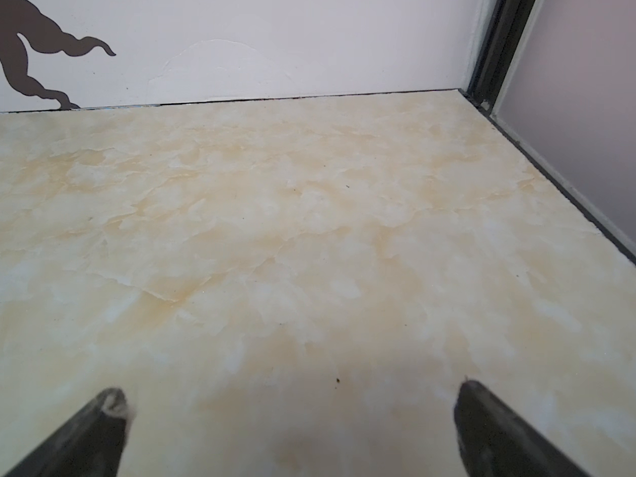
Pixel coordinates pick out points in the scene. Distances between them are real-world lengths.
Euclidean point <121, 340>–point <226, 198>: 131 mm
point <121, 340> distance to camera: 201 mm
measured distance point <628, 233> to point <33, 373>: 474 mm
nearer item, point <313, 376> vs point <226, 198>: Point <313, 376>
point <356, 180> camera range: 313 mm
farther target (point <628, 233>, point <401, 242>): Point <628, 233>
